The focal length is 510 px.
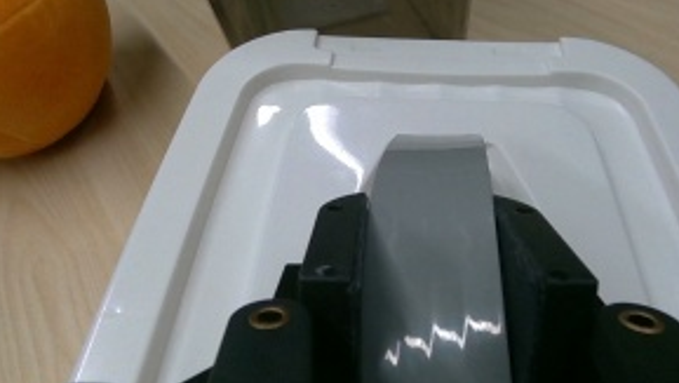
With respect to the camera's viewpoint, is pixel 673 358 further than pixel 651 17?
No

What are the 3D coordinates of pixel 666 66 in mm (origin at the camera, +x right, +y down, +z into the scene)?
(175, -67, 262)

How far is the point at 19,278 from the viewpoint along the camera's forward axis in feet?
0.792

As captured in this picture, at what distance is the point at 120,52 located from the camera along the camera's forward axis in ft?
1.194

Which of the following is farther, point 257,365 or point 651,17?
point 651,17

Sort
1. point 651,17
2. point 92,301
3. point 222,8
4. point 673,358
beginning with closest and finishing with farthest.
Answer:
point 673,358 → point 92,301 → point 222,8 → point 651,17

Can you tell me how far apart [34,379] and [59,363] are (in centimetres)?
1.0

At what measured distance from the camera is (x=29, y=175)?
291 mm

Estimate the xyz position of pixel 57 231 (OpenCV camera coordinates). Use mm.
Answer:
(-137, 19, 257)

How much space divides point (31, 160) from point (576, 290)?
311 millimetres

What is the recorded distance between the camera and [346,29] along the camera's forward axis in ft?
0.847

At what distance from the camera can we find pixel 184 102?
312 mm

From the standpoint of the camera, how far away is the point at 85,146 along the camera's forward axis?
0.299 m

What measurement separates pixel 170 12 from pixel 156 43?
0.041 metres

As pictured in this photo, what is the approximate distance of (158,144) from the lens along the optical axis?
289mm

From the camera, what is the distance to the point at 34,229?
0.859ft

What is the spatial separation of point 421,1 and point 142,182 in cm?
17.0

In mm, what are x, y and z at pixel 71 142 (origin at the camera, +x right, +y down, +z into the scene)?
(-154, -28, 305)

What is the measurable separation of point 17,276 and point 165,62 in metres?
0.165

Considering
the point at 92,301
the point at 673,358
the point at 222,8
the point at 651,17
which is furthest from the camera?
the point at 651,17

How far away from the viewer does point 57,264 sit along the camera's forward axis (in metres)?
0.243

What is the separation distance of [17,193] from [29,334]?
9.5 centimetres

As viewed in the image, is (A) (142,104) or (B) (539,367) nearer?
(B) (539,367)
